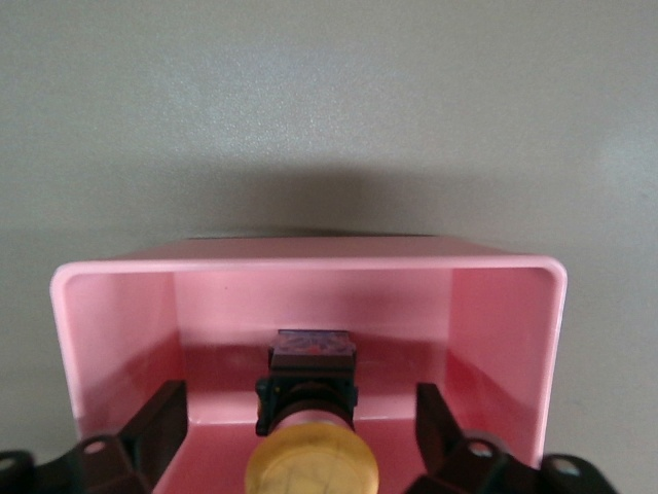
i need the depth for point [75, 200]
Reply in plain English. Roughly 16.6 cm from the viewpoint.
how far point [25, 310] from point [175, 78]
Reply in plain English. Straight line: 12.1 cm.
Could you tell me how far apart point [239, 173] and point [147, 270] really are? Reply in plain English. It's about 7.4 cm.
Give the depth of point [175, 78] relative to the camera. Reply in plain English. I'd estimate 15.8 cm.
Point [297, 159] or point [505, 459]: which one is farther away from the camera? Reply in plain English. My answer is point [297, 159].
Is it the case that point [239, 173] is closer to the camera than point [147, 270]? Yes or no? no
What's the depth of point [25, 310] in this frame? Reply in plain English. Around 17.5 cm.
